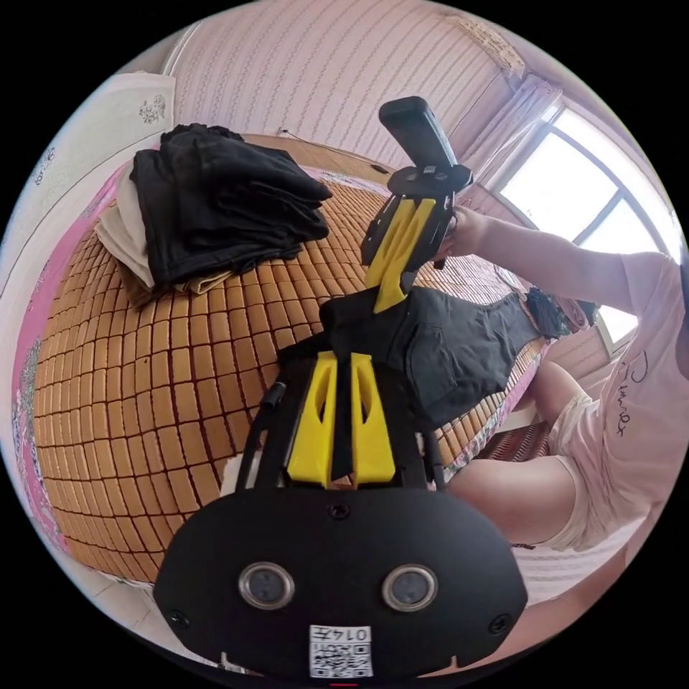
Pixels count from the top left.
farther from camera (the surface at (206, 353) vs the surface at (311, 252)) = surface at (311, 252)
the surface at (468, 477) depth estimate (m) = 0.26
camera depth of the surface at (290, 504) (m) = 0.05
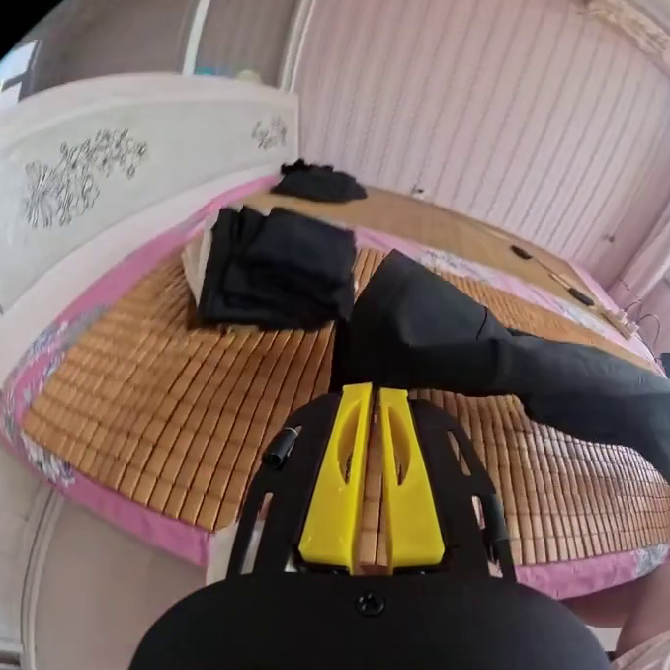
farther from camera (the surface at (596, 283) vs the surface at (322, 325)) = surface at (596, 283)
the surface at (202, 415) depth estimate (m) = 0.38
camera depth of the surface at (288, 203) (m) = 1.24
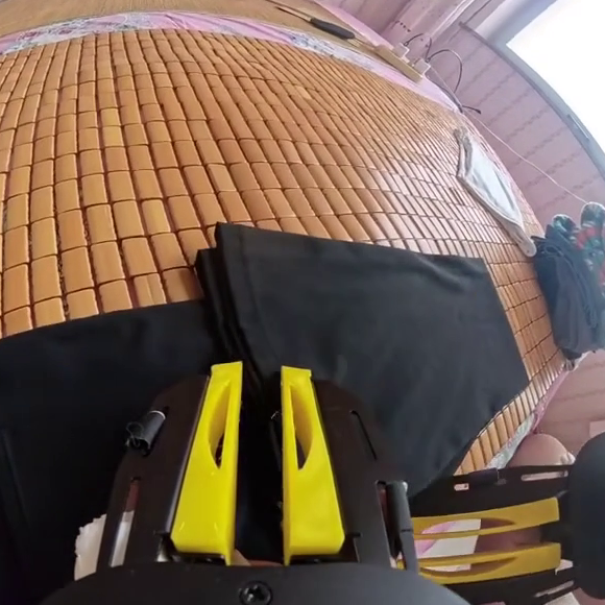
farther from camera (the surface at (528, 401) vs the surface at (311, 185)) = surface at (528, 401)
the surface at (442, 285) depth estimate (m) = 0.34
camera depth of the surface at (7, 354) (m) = 0.12
